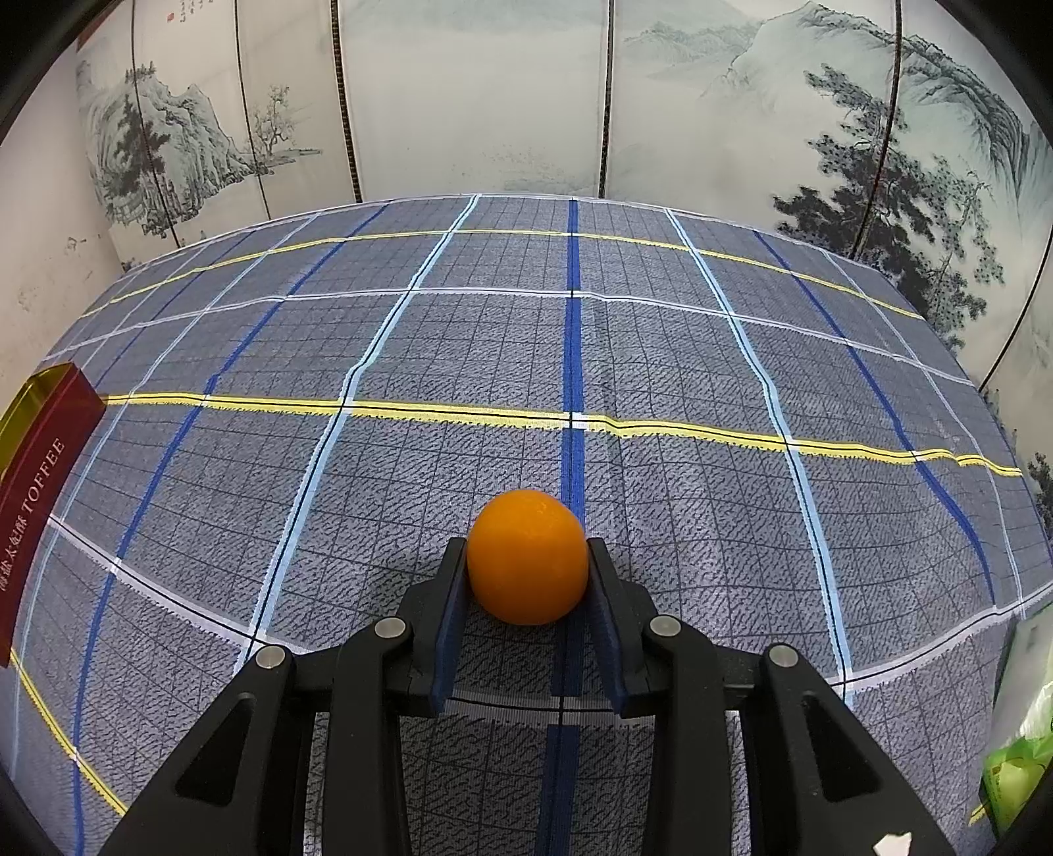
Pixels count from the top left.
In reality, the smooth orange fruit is 3.1 cm wide.
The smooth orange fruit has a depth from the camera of 9.6 cm.
